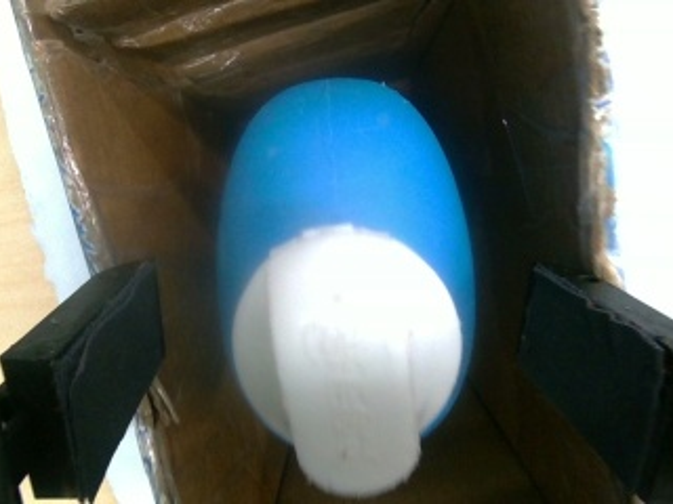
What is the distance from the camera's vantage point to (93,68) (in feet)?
0.339

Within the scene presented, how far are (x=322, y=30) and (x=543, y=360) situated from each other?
0.379 feet

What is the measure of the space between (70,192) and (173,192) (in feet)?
0.146

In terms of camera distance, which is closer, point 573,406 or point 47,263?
point 573,406

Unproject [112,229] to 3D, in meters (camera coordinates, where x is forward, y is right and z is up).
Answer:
(0.097, -0.050, 0.005)

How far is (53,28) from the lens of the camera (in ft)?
0.301

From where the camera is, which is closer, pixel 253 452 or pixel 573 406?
pixel 573 406

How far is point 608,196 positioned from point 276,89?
13.2 cm

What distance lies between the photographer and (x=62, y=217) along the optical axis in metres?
0.264

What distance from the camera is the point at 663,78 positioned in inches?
9.70

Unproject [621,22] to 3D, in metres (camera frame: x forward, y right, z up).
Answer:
(0.243, 0.143, 0.116)

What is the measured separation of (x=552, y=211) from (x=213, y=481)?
0.108m

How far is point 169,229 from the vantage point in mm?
125

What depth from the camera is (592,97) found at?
8.5cm

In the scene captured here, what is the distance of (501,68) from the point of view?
117 mm

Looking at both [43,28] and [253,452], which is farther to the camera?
[253,452]

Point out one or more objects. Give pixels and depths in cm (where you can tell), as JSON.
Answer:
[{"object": "white cap", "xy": [348, 313]}, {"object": "brown inner walls", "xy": [165, 158], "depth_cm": 13.2}]

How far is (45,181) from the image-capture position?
26.2 centimetres
